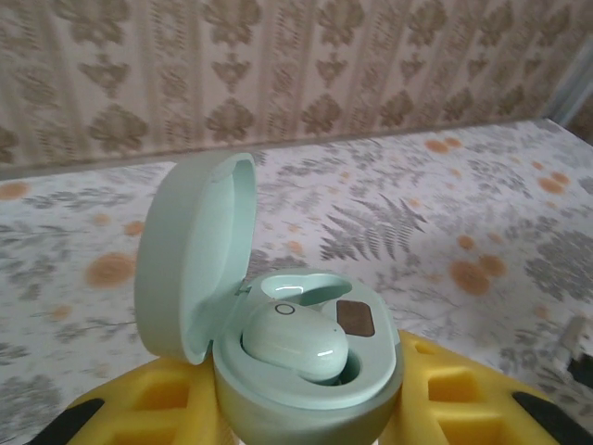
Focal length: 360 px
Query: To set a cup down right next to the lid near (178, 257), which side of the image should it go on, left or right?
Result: left
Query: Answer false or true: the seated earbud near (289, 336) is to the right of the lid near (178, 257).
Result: true
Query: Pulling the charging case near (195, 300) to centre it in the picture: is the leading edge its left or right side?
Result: right
